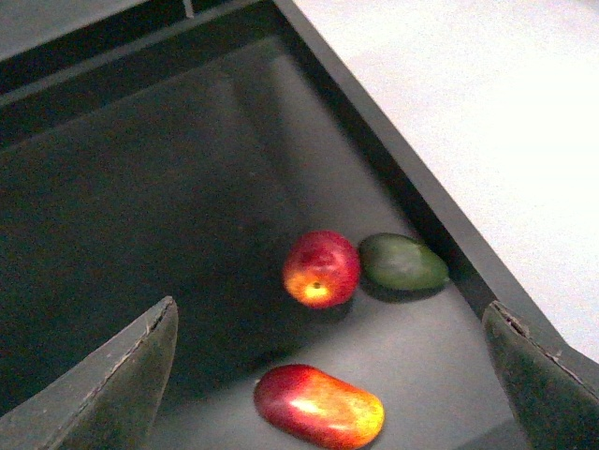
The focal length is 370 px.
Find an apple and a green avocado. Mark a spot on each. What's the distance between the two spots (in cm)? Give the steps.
Apple: pixel (321, 269), depth ≈ 36.2 cm
Green avocado: pixel (396, 262), depth ≈ 37.9 cm
Offset across the image ≈ 7.7 cm
Depth offset = 37.9 − 36.2 = 1.7 cm
Distance = √(offset across the image² + depth offset²) = √(7.7² + 1.7²) = 7.9 cm
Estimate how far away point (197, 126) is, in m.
0.585
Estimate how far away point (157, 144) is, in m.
0.578
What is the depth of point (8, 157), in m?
0.607
